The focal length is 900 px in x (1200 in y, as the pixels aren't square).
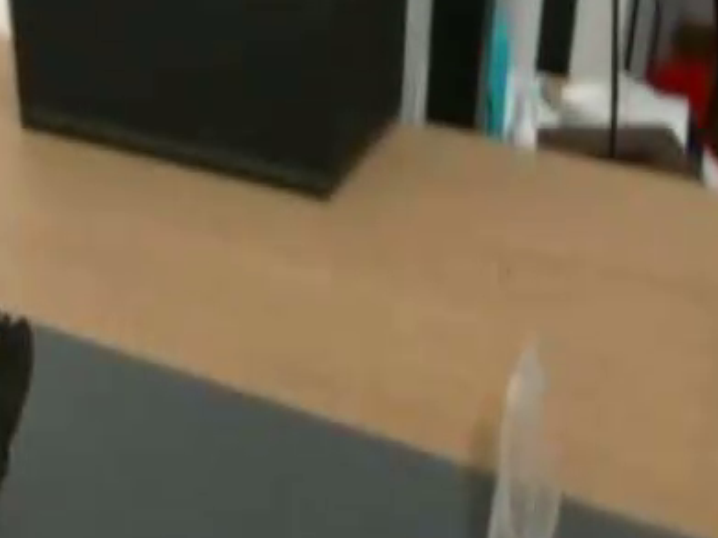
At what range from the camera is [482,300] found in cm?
40.5

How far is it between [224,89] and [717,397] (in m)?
0.273

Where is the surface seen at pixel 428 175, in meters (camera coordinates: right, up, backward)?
(0.039, 0.039, -0.507)

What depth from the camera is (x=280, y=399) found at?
0.341 meters

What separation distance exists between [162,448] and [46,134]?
26.7 cm

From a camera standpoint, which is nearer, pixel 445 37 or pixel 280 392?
pixel 280 392

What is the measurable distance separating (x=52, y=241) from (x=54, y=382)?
10.4 cm

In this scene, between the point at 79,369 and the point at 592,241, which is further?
the point at 592,241

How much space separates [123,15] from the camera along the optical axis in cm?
49.1

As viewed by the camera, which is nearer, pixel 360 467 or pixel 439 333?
pixel 360 467

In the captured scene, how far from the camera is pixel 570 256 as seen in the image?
440mm

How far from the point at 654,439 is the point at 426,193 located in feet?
0.621

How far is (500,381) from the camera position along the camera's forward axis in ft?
1.175

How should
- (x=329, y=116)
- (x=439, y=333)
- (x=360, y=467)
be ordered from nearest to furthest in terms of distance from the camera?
1. (x=360, y=467)
2. (x=439, y=333)
3. (x=329, y=116)

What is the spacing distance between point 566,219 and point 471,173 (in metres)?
0.065

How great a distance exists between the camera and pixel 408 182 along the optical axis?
497mm

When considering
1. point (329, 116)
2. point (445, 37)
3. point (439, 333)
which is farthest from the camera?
point (445, 37)

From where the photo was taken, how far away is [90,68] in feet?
1.670

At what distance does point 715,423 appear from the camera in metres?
0.343

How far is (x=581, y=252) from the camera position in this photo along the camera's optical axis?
0.444m

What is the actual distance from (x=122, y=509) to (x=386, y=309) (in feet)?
0.482

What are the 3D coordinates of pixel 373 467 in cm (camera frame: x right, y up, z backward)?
(0.5, -5.3, -31.3)

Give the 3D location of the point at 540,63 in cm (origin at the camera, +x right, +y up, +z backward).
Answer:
(23.8, 20.2, -119.7)
